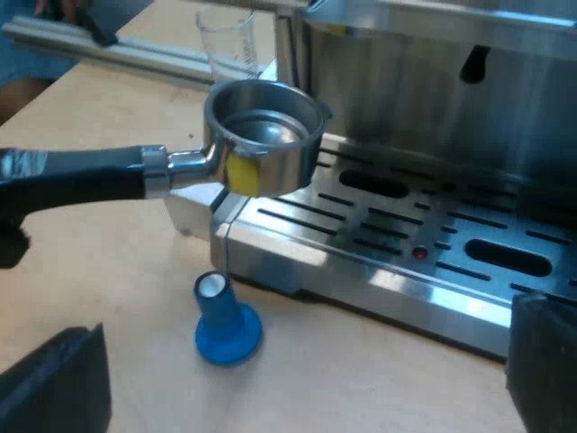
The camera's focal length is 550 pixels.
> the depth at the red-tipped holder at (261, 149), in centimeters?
24
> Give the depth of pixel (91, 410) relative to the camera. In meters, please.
0.09
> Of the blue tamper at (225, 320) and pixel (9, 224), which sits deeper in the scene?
blue tamper at (225, 320)
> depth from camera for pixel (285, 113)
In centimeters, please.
29
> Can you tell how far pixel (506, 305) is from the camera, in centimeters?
35
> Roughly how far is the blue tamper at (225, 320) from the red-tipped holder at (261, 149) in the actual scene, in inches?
7
